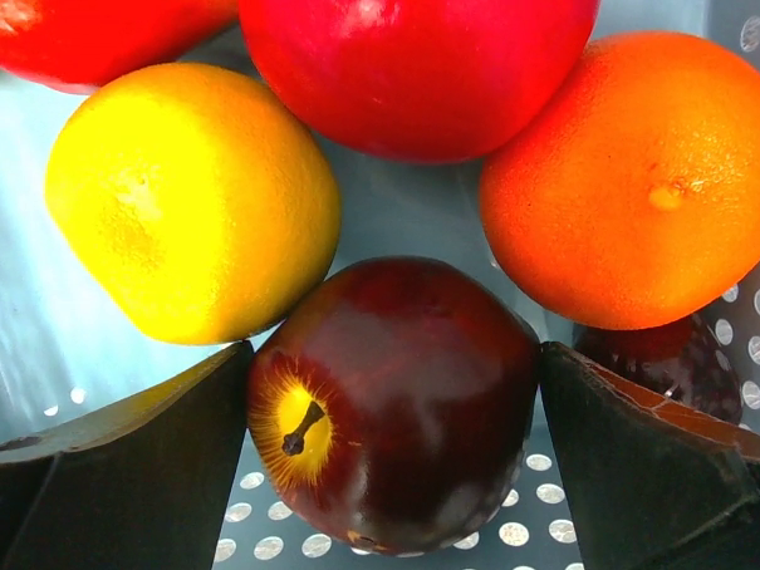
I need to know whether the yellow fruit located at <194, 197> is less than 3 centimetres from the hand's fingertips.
No.

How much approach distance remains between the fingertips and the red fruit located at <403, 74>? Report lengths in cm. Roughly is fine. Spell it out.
One centimetre.

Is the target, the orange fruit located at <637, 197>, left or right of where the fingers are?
Right.

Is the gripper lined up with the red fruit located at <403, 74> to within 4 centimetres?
No.

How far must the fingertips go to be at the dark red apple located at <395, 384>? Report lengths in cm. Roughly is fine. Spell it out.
Four centimetres.

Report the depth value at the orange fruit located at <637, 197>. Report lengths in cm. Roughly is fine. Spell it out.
Eleven centimetres.

